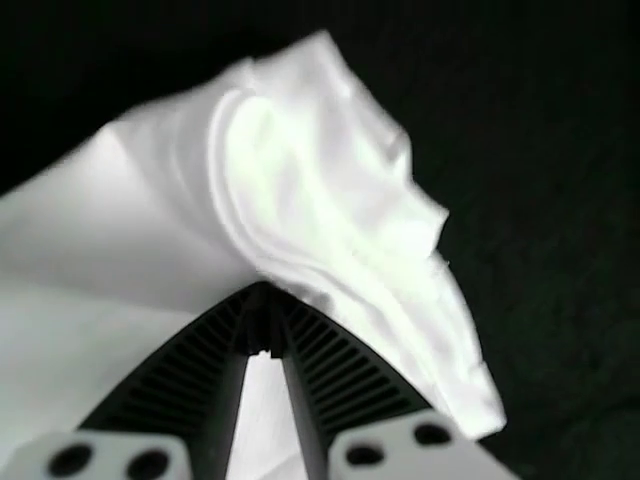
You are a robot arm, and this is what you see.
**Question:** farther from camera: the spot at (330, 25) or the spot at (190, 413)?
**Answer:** The spot at (330, 25) sits farther back.

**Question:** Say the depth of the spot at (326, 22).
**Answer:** Approximately 12.7 centimeters.

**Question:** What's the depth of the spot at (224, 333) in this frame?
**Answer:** 11.6 centimeters.

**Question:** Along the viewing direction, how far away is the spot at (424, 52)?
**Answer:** 12.6 centimeters from the camera.

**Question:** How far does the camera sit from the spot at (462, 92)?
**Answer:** Around 12.6 centimeters.

